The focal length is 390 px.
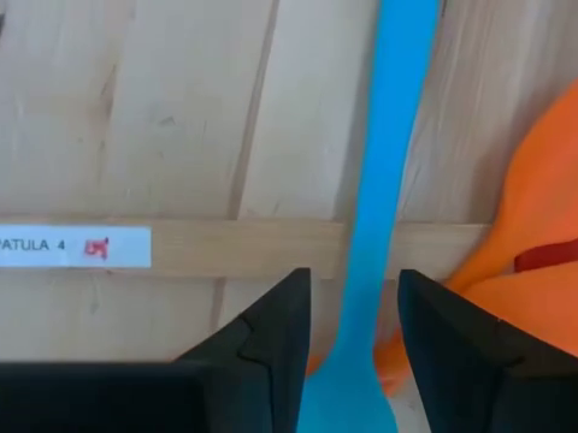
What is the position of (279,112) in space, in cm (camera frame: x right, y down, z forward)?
(-0.3, -3.3, 12.6)

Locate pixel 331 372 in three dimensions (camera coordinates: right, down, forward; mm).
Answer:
(13, 47, 118)

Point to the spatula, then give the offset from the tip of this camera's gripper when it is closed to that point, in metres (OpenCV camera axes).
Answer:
(246, 245), offset (-0.033, -0.010, 0.017)

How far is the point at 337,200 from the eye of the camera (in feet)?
0.425

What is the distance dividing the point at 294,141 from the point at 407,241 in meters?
0.050

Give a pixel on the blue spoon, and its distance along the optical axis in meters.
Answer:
[385, 181], 0.124 meters

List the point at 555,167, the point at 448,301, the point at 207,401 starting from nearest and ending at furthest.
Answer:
1. the point at 207,401
2. the point at 448,301
3. the point at 555,167

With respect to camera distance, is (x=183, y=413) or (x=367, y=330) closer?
(x=183, y=413)

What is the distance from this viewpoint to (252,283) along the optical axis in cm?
13.0

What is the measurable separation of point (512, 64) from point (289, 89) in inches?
3.08

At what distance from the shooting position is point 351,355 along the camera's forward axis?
118 mm

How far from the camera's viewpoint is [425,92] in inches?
5.07

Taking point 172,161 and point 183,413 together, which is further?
point 172,161

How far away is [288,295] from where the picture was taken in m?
0.084

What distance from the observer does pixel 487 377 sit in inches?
2.29

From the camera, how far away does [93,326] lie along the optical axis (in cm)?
12.8

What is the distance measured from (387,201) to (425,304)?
0.049 metres

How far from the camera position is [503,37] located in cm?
12.9

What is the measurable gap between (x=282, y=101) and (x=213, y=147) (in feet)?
0.086

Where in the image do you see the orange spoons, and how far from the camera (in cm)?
[571, 168], 11.4 cm
